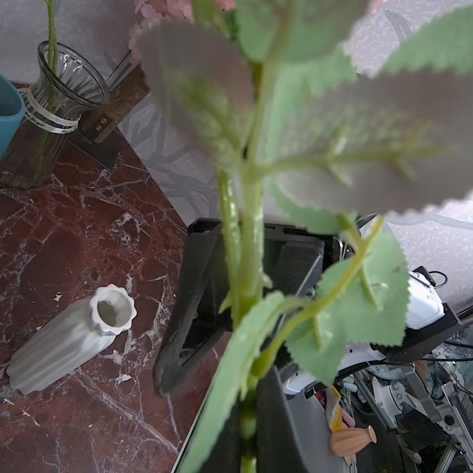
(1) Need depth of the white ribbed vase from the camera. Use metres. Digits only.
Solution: 0.290
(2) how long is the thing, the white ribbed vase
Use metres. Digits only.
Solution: 0.181
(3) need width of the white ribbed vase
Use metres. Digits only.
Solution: 0.056
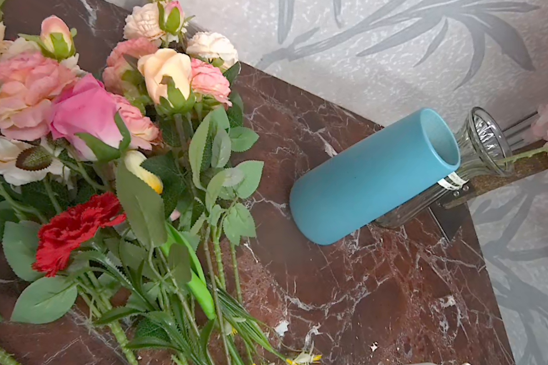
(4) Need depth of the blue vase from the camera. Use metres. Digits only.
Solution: 0.431
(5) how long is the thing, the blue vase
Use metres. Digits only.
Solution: 0.220
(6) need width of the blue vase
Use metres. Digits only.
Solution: 0.083
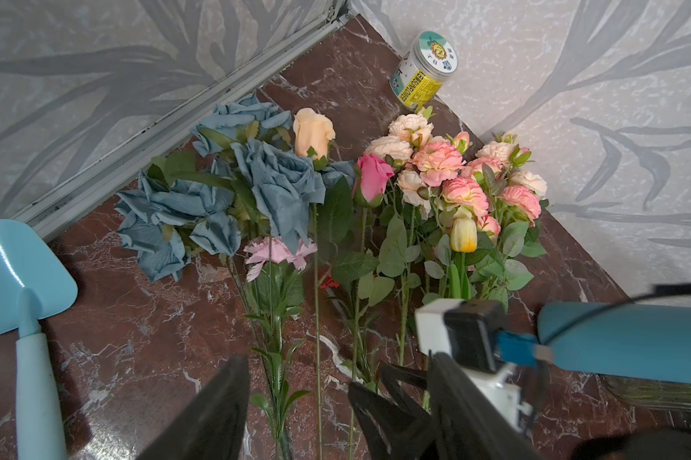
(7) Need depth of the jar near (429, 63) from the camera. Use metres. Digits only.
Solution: 0.431
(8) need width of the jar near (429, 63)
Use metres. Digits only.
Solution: 0.075
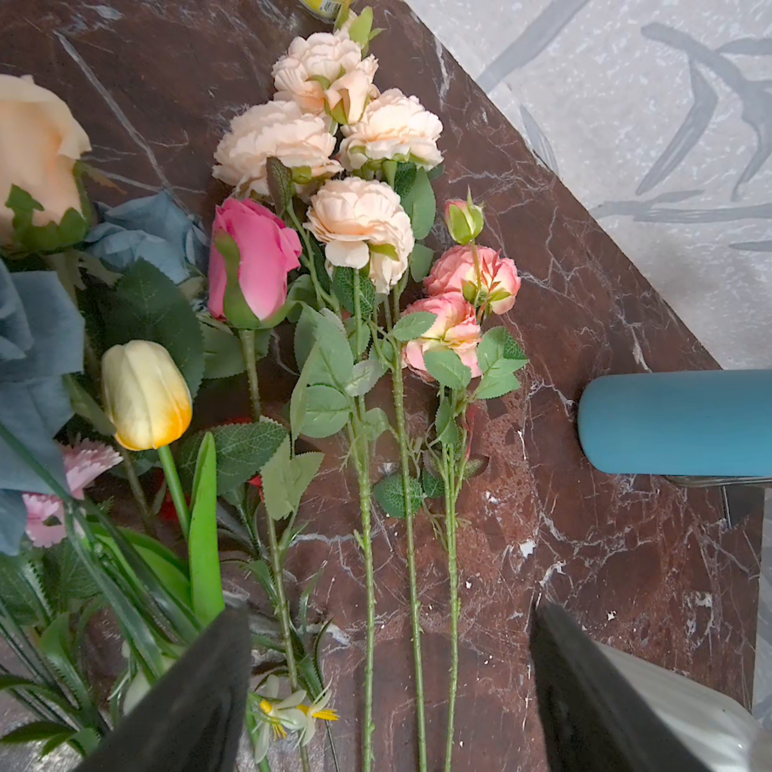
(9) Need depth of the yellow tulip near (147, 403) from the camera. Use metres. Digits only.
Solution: 0.178
